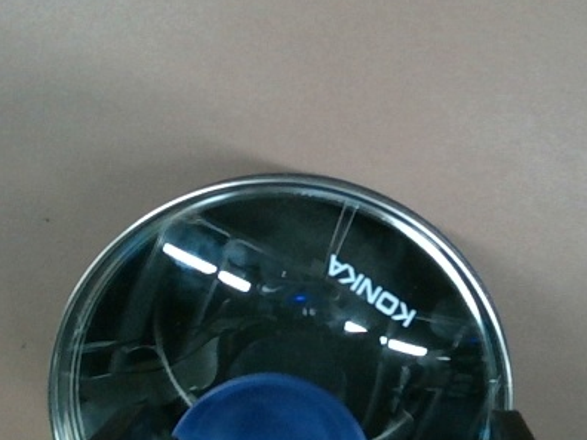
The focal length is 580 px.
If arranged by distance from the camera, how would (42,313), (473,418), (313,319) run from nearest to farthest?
(473,418), (313,319), (42,313)

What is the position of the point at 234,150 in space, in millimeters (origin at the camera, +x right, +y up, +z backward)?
(-28, 34, -287)

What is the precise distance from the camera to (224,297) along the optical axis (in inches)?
9.62

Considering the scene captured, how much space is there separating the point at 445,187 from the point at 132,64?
0.16 m

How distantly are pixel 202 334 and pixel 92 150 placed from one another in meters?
0.11

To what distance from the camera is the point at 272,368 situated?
0.25 m

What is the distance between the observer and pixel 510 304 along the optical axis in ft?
0.93

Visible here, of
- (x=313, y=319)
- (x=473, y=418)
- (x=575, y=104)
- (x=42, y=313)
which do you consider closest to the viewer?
(x=473, y=418)

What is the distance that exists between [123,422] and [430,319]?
4.71 inches

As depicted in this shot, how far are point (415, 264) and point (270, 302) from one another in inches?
2.59

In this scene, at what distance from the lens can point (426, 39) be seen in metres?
0.27

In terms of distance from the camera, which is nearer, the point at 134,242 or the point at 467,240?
the point at 134,242

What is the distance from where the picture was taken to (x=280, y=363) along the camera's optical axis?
9.72 inches

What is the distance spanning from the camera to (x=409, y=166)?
28.0 cm

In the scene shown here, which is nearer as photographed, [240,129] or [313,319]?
[313,319]

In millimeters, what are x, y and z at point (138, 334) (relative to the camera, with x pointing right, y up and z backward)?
(-62, -46, -239)

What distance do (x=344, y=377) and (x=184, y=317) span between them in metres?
0.07

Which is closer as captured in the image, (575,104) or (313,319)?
(313,319)

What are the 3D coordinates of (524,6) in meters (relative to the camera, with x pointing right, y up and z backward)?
(0.110, 0.103, -0.265)

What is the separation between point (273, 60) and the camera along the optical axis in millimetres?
280

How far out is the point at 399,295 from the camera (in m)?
0.22

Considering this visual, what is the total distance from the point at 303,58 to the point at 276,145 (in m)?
0.04

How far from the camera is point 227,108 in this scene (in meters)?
0.28
